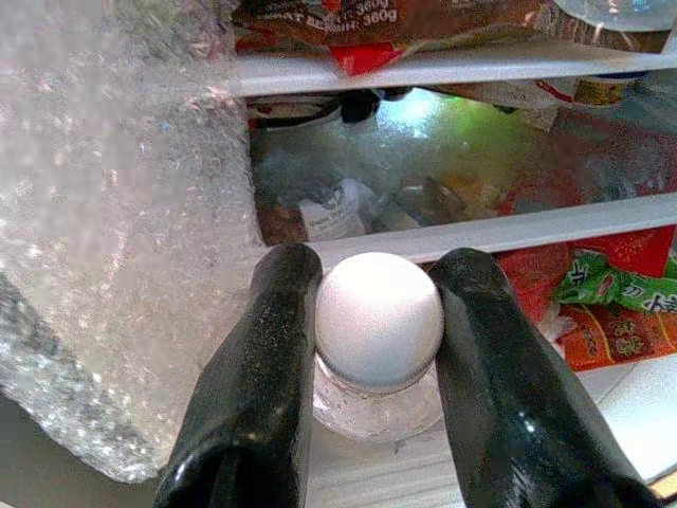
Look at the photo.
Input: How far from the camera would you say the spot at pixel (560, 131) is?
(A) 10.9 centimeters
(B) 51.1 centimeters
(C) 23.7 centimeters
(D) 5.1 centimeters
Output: (B)
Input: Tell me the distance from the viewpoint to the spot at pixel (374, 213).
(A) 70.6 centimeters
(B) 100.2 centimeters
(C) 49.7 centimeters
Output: (C)
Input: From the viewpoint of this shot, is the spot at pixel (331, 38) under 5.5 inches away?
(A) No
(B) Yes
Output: (A)
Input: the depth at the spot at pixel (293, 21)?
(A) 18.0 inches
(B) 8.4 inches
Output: (B)
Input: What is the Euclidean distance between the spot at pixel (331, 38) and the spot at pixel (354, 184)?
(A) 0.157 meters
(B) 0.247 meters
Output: (B)
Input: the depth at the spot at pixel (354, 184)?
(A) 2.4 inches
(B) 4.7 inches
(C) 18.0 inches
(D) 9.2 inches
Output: (C)
